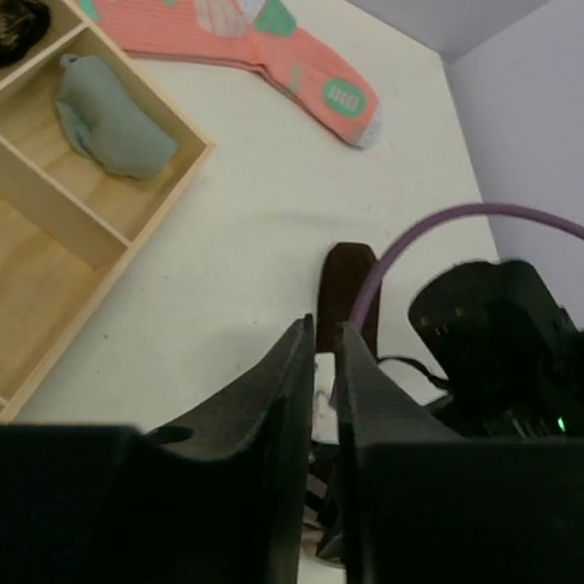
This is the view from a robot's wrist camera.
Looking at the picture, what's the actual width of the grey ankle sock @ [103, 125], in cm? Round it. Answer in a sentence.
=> The real-world width of the grey ankle sock @ [103, 125] is close to 5 cm.
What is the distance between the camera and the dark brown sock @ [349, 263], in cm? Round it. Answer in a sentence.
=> The distance from the camera to the dark brown sock @ [349, 263] is 54 cm.
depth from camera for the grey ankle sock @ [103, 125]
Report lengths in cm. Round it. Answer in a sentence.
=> From the viewpoint of this photo, the grey ankle sock @ [103, 125] is 36 cm away.
